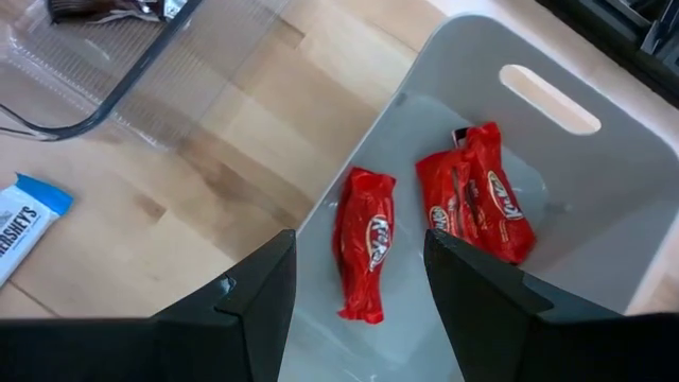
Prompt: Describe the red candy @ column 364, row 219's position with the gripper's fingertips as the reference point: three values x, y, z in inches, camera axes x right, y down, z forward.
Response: (0.1, -0.1, 3.4)

